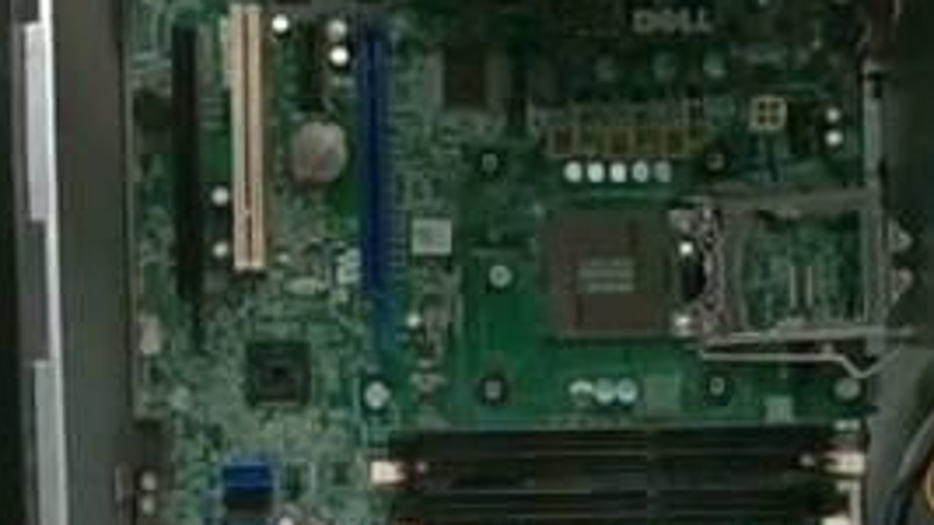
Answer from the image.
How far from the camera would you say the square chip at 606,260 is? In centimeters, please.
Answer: 46.0 centimeters.
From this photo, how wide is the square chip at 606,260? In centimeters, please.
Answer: 4.0 centimeters.
